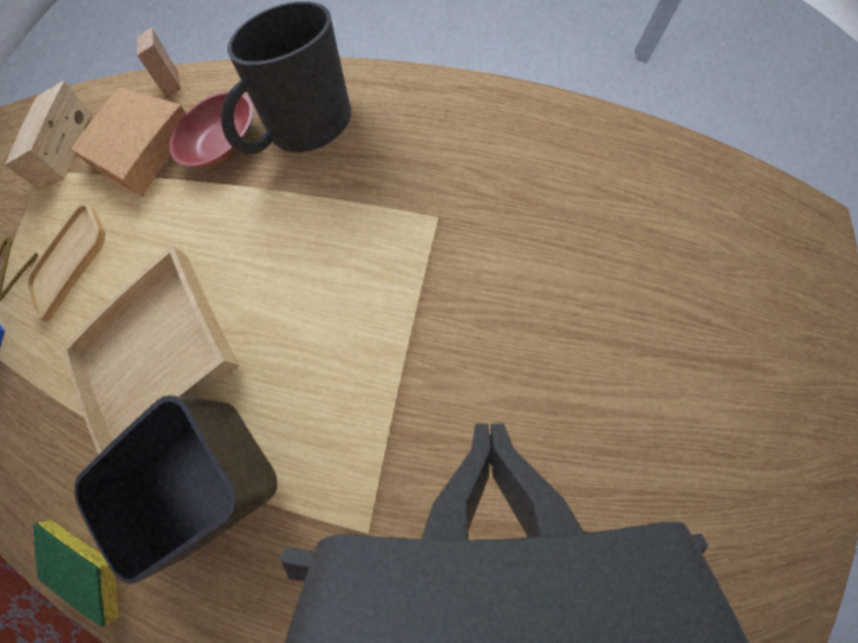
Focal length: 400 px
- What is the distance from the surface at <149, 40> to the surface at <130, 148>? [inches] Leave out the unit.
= 4.9
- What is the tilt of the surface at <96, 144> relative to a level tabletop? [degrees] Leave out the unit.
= 0
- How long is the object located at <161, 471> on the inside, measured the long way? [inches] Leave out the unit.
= 4.8
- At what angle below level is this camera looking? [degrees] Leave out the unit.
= 77
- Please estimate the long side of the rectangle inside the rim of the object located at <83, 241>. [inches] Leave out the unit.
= 4.3
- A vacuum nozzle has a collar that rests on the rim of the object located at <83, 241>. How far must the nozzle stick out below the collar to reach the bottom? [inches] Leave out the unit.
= 0.3
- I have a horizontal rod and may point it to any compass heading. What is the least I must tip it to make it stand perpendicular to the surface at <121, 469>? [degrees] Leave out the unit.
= 0
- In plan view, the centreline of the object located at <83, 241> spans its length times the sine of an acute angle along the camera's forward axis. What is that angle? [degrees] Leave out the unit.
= 47
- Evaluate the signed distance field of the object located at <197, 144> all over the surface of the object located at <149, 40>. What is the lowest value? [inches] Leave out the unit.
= 3.1
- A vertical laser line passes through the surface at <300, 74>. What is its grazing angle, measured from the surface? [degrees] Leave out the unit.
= 0
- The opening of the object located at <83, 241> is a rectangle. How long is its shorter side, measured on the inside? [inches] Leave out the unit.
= 2.4
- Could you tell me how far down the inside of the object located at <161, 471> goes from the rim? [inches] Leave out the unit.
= 2.4
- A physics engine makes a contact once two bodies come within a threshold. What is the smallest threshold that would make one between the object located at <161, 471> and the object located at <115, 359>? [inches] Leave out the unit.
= 0.4
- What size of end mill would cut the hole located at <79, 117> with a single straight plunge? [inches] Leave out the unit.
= 0.7
